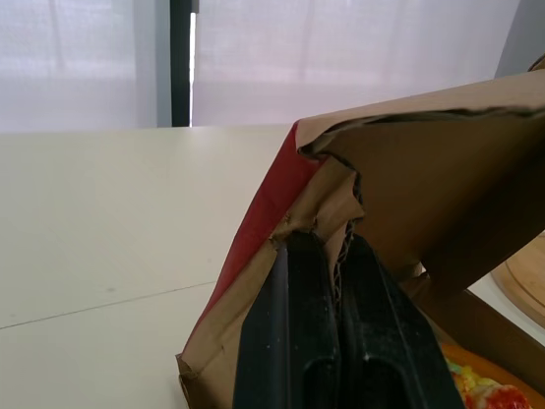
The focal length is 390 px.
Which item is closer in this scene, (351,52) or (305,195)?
(305,195)

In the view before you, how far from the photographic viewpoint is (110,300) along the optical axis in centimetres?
28.1

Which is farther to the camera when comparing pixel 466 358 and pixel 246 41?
pixel 246 41

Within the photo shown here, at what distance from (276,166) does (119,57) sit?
28.10 inches

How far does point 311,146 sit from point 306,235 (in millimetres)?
21

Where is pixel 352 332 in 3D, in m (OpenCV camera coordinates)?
(0.013, 0.021, 0.062)

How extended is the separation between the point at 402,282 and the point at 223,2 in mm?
663

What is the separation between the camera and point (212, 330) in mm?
146

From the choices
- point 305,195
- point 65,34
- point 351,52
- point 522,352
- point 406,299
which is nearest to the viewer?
point 406,299

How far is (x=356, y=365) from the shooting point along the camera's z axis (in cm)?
6.0

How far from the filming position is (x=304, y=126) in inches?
3.12

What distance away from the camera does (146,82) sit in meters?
0.738

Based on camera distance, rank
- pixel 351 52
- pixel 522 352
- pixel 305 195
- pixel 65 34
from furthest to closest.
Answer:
1. pixel 351 52
2. pixel 65 34
3. pixel 522 352
4. pixel 305 195

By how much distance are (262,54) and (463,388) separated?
73.5cm

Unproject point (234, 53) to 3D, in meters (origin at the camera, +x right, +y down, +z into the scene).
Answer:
(-0.078, -0.310, 0.790)

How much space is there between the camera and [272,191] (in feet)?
0.326

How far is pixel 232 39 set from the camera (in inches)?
30.55

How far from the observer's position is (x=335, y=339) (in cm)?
6.1

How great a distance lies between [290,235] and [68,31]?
730 mm

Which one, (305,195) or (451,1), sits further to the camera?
(451,1)

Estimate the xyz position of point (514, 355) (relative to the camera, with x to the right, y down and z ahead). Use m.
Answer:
(0.157, 0.098, 0.244)

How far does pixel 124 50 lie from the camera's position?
699mm

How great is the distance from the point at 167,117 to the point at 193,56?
0.130 m
